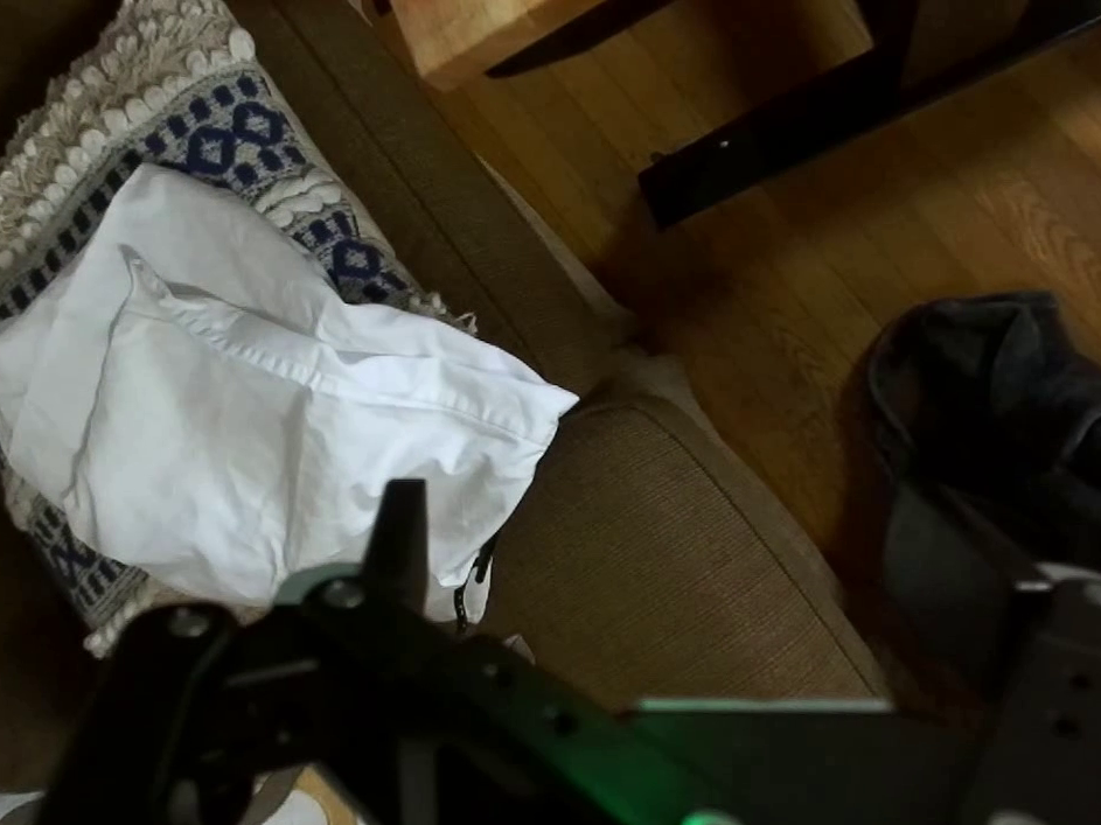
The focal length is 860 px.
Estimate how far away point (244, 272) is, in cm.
55.0
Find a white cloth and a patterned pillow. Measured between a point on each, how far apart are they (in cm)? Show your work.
White cloth: at (216, 400), depth ≈ 56.4 cm
Patterned pillow: at (165, 100), depth ≈ 61.0 cm
Gap across the image ≈ 22.1 cm
Depth gap = 61.0 - 56.4 = 4.6 cm
Distance = √(gap across the image² + depth gap²) = √(22.1² + 4.6²) = 22.6 cm
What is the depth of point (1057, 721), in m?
0.086
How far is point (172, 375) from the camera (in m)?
0.565
